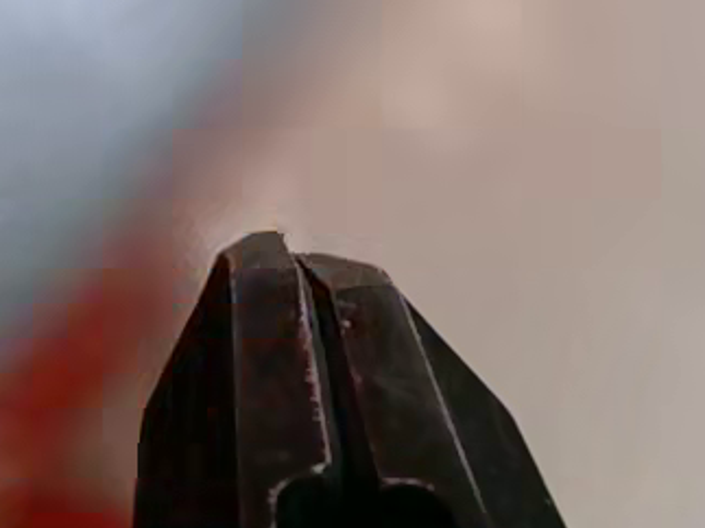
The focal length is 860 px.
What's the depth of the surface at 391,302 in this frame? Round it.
~8 cm
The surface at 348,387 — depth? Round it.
~7 cm
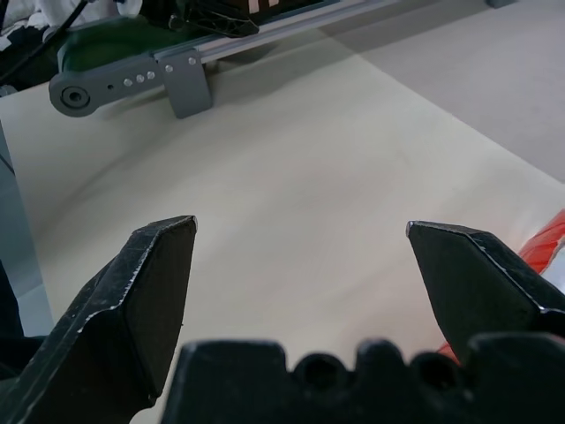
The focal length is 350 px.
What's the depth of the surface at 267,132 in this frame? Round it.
~34 cm
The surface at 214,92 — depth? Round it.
~39 cm
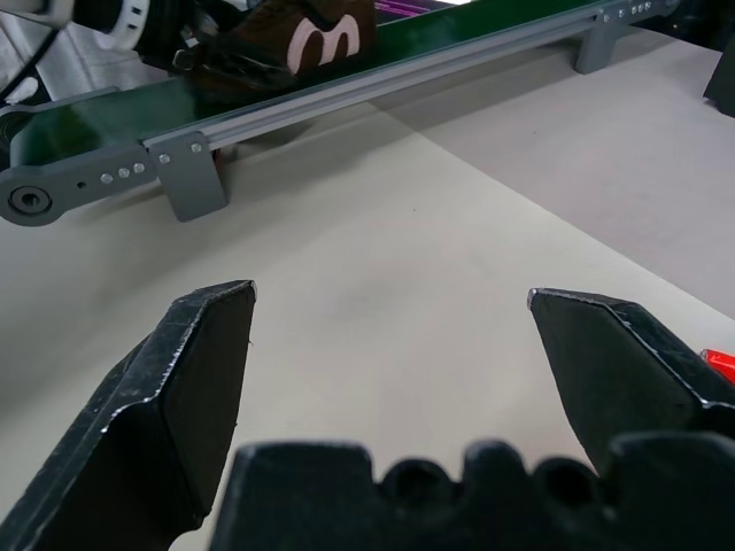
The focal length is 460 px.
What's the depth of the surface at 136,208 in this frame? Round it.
~36 cm
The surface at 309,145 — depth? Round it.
~42 cm
